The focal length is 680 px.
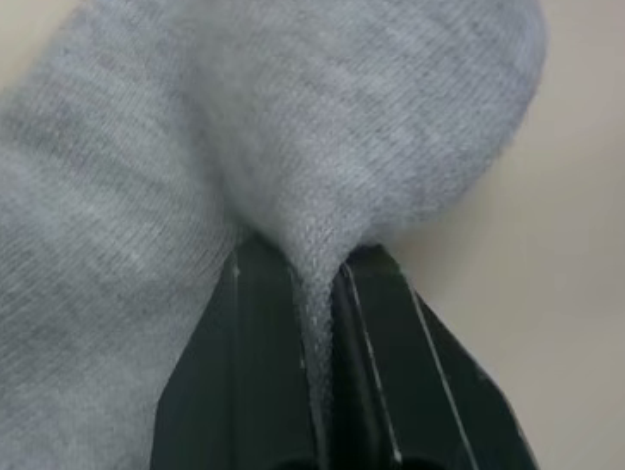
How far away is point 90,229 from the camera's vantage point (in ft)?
0.297

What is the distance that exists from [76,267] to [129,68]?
0.105 feet

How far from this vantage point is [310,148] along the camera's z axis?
8.3 centimetres

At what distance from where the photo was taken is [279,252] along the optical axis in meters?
0.081

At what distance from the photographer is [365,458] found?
6.5 cm

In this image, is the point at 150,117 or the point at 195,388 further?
the point at 150,117

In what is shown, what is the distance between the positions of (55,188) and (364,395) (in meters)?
0.052

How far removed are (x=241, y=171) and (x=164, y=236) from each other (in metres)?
0.015

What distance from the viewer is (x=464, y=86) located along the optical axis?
9.0cm

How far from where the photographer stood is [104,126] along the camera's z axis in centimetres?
9.6

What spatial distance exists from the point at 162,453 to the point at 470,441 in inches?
1.09

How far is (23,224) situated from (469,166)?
0.195ft

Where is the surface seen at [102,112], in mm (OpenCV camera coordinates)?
(-31, -18, 96)

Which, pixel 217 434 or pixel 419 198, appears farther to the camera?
pixel 419 198

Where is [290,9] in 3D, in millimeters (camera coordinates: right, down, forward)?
(-3, -30, 89)

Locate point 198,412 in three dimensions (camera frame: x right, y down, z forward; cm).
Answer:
(-1.1, 1.7, 6.4)

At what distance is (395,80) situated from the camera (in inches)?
3.40

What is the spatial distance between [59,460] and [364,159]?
0.167ft

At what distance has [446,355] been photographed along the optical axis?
0.232 ft

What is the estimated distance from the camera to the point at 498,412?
6.7cm
